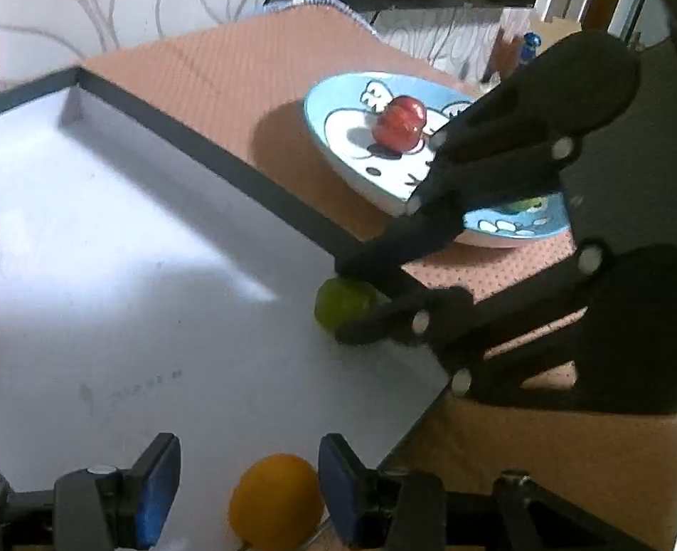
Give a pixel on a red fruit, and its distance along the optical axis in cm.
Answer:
(399, 122), 36.4 cm

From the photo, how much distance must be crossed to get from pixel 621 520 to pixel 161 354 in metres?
0.228

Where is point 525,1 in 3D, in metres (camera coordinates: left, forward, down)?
(-0.519, 1.223, -0.725)

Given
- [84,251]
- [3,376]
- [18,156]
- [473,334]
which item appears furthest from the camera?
[18,156]

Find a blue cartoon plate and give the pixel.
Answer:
(350,160)

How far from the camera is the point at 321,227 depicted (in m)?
0.247

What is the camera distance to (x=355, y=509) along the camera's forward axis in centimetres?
10.7

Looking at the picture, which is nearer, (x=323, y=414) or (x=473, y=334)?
(x=473, y=334)

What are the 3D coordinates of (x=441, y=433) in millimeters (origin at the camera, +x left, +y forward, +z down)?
(-47, 222, 67)

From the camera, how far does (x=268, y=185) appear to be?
0.256 metres

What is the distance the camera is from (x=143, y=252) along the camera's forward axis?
0.834 feet

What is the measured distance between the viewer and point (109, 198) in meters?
0.277

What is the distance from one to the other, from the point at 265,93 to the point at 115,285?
242mm

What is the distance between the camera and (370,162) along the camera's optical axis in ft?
1.193

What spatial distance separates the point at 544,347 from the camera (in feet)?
0.473

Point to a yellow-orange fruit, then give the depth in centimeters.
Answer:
(276, 503), 15.7 centimeters

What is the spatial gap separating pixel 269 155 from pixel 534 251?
0.189 meters

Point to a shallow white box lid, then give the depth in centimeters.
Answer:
[81, 318], 21.6 centimeters

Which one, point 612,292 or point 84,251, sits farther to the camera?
point 84,251

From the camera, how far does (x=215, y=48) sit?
18.55 inches

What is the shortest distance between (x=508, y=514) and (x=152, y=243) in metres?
0.223
